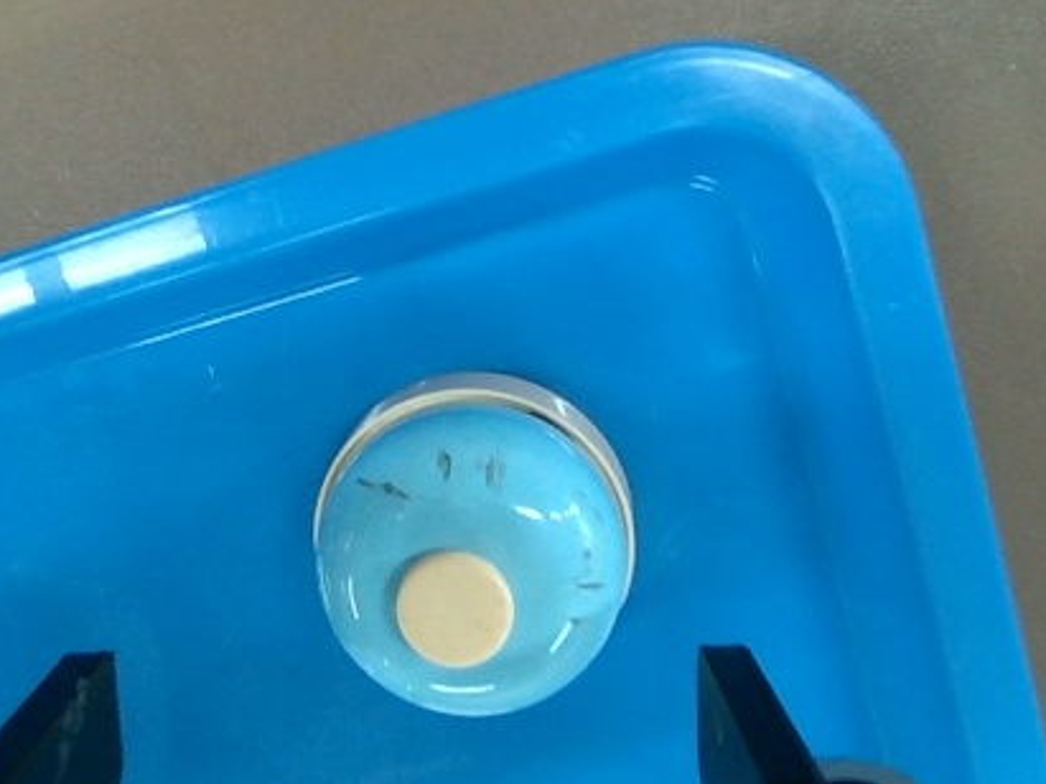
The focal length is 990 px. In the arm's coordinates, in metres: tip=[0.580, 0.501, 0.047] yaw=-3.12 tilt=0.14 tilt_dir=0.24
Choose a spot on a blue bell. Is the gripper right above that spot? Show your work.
Blue bell: at (477, 543)
Spot straight below the gripper: (410, 656)
Error right in the image ≈ 0.010 m
Error up in the image ≈ 0.019 m
Image right, in the arm's axes = (cos(yaw), sin(yaw)) = (cos(-3.12), sin(-3.12)) = (-1.000, -0.022)
Image up, in the arm's axes = (-sin(yaw), cos(yaw)) = (0.022, -1.000)
Move = error right · image right + error up · image up = 0.010 · (-1.000, -0.022) + 0.019 · (0.022, -1.000) = (-0.010, -0.019) m
Target = tip + move = (0.580, 0.501) + (-0.010, -0.019) = (0.570, 0.482) m
Distance to move = √((-0.010)² + (-0.019)²) = 0.021 m
Lined up (within 0.02 m)? 0.021 ≥ 0.02, so no
